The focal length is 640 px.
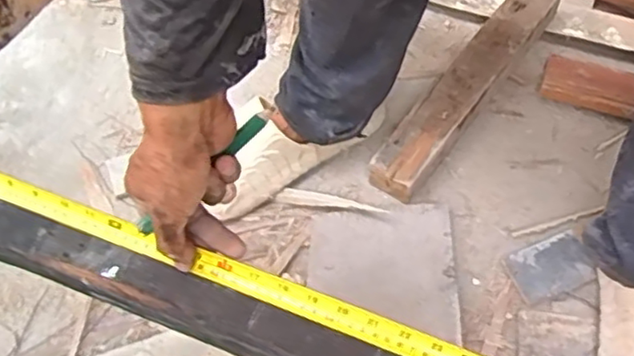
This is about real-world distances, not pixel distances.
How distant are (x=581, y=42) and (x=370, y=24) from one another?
41.9 cm

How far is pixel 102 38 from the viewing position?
1.031 meters

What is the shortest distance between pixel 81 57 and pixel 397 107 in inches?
19.27

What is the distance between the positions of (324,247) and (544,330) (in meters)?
0.283

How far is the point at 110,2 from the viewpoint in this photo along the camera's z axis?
1086 mm

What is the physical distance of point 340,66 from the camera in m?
0.783

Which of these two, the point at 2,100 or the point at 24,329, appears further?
the point at 2,100

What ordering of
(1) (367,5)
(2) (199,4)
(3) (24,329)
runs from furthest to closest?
(3) (24,329), (1) (367,5), (2) (199,4)

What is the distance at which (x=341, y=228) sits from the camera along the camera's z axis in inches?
31.90

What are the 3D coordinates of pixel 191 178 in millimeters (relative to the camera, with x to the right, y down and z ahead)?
(-86, 1, 452)

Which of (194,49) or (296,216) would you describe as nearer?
(194,49)

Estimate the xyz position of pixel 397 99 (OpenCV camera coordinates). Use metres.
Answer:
(0.117, -0.113, 0.933)

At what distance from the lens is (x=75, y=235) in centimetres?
54.8

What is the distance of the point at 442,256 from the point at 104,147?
501 millimetres

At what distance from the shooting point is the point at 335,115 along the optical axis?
826 millimetres

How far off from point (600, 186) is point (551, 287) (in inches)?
6.93

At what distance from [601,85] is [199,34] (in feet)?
2.276

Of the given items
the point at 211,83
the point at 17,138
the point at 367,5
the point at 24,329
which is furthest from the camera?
the point at 17,138

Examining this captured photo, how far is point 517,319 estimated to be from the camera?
743 mm

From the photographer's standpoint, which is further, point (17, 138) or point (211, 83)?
point (17, 138)

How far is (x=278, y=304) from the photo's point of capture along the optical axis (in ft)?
1.624

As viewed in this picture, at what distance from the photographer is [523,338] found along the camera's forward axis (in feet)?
2.379

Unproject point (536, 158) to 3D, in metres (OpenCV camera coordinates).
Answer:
(0.308, -0.028, 0.881)
